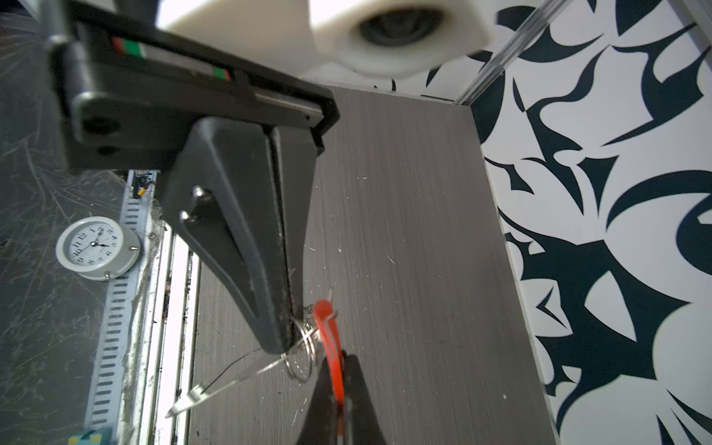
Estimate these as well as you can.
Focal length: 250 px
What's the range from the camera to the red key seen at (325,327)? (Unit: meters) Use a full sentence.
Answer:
The red key seen at (325,327) has a depth from the camera of 0.088 meters.
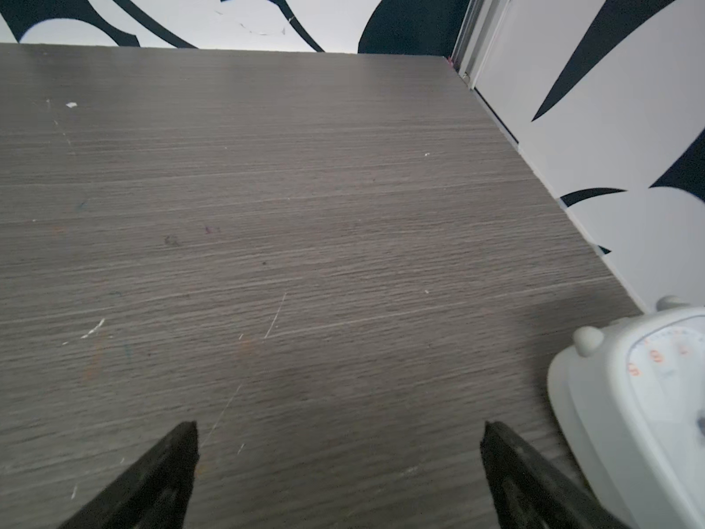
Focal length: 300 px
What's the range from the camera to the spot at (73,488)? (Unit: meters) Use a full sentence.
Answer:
The spot at (73,488) has a depth from the camera of 0.114 meters.
